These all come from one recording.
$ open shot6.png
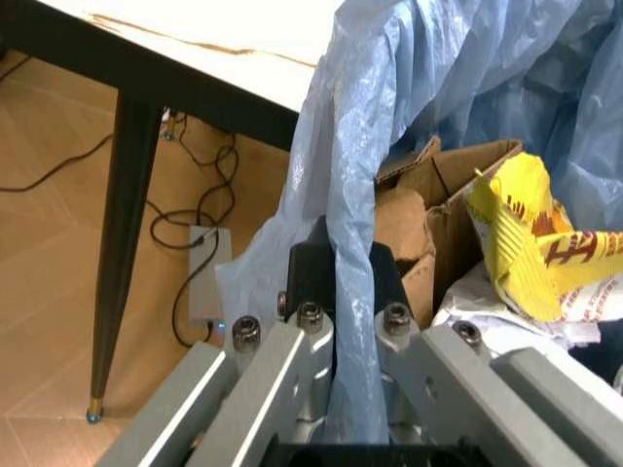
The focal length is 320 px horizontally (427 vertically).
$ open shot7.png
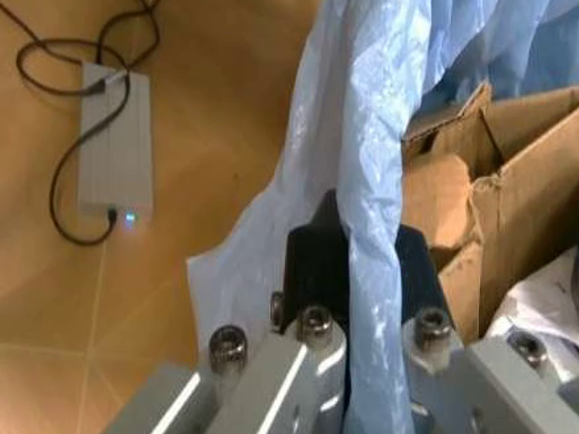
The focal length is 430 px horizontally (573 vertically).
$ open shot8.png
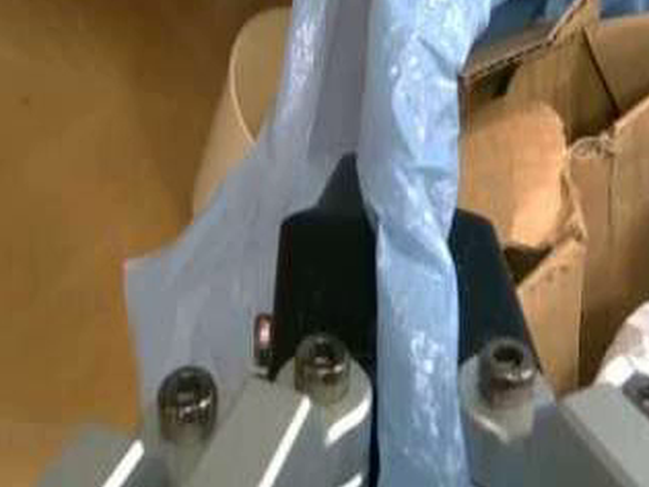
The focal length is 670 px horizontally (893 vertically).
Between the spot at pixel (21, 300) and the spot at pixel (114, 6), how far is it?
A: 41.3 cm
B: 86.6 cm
A: 41.3 cm
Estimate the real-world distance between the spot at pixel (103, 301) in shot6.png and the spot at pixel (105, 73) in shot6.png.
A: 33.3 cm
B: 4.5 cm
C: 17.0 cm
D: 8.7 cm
A: 33.3 cm
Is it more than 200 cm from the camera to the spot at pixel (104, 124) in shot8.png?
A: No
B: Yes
A: No
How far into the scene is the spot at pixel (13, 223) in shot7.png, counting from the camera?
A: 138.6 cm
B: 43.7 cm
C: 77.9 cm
C: 77.9 cm
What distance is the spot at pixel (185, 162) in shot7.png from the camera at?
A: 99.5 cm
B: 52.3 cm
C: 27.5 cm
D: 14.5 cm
A: 99.5 cm
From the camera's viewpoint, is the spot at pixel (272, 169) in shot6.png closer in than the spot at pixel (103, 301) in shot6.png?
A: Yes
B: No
B: No
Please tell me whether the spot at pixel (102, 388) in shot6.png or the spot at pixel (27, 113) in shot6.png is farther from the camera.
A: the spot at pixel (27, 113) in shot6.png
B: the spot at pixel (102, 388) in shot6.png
A: the spot at pixel (27, 113) in shot6.png
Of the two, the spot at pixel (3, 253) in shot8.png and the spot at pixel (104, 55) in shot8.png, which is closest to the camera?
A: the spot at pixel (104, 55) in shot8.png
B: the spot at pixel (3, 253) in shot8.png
B: the spot at pixel (3, 253) in shot8.png
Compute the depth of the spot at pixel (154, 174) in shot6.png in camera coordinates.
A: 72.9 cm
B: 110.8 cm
B: 110.8 cm
